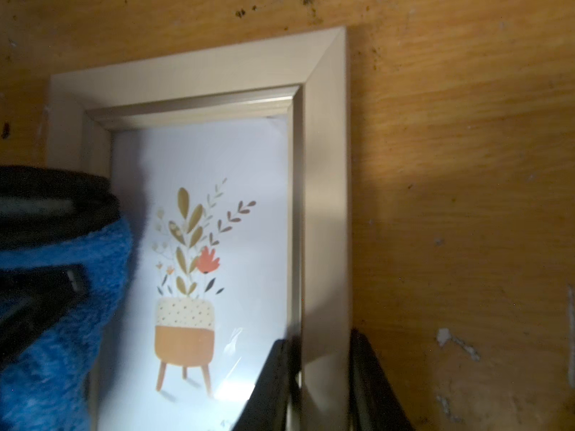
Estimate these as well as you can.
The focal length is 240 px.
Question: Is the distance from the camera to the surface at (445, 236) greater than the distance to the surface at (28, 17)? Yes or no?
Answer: No.

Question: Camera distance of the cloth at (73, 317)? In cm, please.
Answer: About 10.0 cm.

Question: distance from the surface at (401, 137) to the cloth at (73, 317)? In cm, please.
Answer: About 14.6 cm.

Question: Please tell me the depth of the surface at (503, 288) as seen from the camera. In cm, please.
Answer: About 8.3 cm.

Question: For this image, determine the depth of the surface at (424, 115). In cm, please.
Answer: About 9.4 cm.

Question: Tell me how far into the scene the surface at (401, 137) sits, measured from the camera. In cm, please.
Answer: About 9.6 cm.

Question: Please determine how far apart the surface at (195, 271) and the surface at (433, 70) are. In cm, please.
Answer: About 12.9 cm.

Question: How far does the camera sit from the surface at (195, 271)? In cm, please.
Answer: About 11.1 cm.

